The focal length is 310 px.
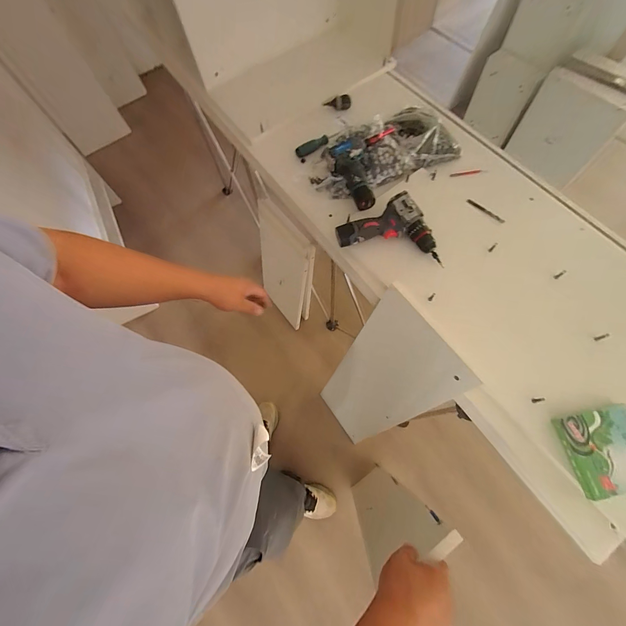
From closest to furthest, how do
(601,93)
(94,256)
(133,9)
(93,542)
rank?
(93,542) < (94,256) < (133,9) < (601,93)

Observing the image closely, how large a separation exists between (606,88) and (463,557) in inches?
99.91

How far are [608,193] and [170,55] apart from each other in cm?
265.2

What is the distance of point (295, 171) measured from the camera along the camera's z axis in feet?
3.262

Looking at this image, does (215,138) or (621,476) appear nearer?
(621,476)

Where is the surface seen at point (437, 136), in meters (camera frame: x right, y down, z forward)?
(0.378, -0.536, 0.938)

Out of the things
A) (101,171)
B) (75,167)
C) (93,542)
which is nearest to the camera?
(93,542)

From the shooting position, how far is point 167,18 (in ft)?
3.720

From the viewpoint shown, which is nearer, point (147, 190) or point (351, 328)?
point (351, 328)

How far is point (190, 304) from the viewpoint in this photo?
165.8 cm

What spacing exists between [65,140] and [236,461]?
103.65 inches

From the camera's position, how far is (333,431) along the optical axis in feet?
4.917

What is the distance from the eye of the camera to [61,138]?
2008 millimetres

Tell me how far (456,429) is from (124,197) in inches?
104.16

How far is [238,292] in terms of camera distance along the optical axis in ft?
2.124

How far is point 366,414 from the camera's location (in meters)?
1.149

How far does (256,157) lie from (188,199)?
157.2cm

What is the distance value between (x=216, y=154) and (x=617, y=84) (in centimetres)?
248.9

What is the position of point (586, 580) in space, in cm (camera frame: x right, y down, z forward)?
(119.8, 117.2, 135.2)

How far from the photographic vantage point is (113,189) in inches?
89.71

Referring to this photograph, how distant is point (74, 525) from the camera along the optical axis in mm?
189

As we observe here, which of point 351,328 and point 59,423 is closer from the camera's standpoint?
point 59,423

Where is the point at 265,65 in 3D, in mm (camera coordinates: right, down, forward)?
(-225, -1184, 1476)
